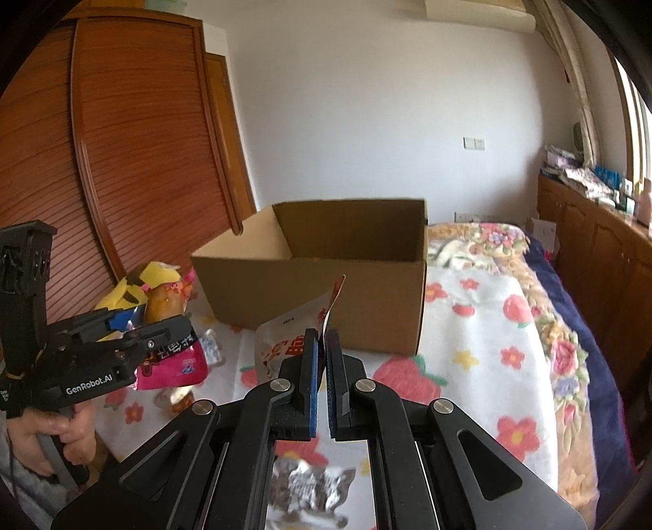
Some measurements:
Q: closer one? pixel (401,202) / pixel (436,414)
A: pixel (436,414)
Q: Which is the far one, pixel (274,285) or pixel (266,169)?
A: pixel (266,169)
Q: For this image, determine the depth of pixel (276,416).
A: 6.9 centimetres
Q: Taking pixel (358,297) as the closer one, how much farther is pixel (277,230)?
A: 25.9 centimetres
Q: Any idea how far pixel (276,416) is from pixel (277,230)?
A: 45.7 centimetres
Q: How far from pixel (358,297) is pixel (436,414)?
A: 18.4 centimetres
